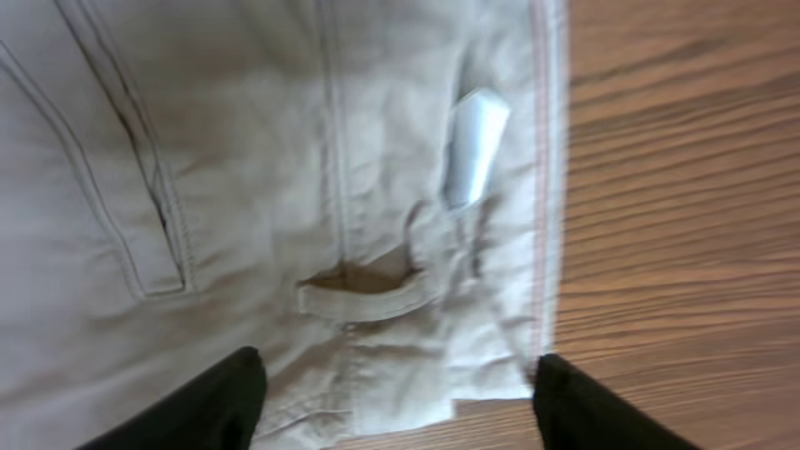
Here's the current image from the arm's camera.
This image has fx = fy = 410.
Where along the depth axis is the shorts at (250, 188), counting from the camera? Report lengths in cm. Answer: 17.2
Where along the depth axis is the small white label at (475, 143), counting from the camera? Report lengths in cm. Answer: 18.1
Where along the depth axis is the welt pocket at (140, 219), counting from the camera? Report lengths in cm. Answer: 17.0
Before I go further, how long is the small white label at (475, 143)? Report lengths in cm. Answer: 5.4
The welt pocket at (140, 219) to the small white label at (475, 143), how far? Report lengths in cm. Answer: 14.7
